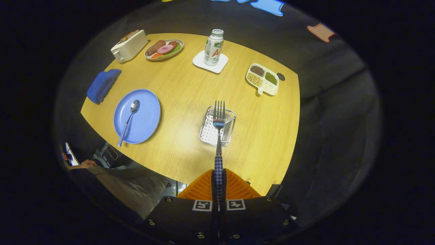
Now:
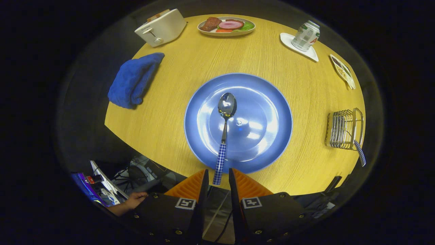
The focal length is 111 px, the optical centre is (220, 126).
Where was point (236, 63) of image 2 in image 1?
[149, 81]
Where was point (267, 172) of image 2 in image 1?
[150, 150]
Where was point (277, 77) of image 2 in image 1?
[168, 89]
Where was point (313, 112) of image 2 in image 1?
[188, 113]
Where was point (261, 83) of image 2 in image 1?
[151, 94]
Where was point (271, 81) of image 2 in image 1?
[163, 93]
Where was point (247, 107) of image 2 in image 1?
[142, 108]
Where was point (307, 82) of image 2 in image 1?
[193, 91]
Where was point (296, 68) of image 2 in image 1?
[189, 81]
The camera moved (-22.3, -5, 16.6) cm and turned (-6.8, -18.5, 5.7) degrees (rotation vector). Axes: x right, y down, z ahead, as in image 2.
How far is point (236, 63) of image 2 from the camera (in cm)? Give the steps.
Same point in image 1: (149, 81)
Lens distortion: too large to triangulate
Depth by eye ≈ 23.4 cm
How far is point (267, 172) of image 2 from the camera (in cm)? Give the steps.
Same point in image 1: (150, 150)
Lens distortion: too large to triangulate
Depth by eye ≈ 21.5 cm
